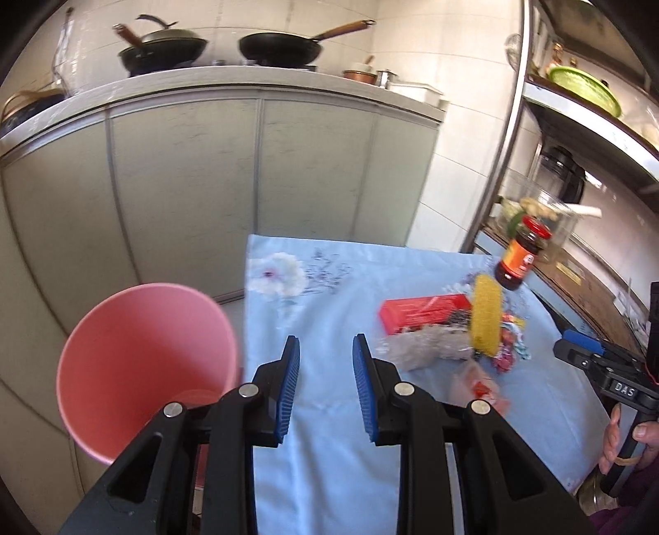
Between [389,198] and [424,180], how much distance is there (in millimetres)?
228

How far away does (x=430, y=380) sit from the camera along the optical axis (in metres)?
0.237

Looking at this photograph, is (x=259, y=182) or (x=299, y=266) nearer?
(x=299, y=266)

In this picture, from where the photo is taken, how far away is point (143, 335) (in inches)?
10.87

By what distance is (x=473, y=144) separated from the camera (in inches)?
31.10

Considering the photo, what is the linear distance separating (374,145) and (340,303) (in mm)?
708

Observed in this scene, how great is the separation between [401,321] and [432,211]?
0.968m

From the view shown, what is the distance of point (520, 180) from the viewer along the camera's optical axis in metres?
0.408

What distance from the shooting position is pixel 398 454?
0.172 m

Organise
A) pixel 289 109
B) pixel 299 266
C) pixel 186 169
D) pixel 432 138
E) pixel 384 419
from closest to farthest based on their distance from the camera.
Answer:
pixel 384 419
pixel 299 266
pixel 186 169
pixel 289 109
pixel 432 138

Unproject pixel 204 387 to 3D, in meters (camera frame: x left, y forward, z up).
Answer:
(0.206, 0.361, -0.180)

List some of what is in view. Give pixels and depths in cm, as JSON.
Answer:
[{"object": "desk", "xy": [330, 453], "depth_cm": 16.9}, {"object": "pink bin", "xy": [144, 362], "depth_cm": 28.7}]

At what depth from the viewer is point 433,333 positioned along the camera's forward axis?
0.228 metres

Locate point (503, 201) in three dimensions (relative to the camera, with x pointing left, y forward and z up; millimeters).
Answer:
(-419, 482, 187)

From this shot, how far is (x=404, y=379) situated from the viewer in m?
0.235

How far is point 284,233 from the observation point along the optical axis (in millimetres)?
827

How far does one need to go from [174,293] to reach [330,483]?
10.37 inches

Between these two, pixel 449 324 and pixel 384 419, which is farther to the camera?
pixel 449 324
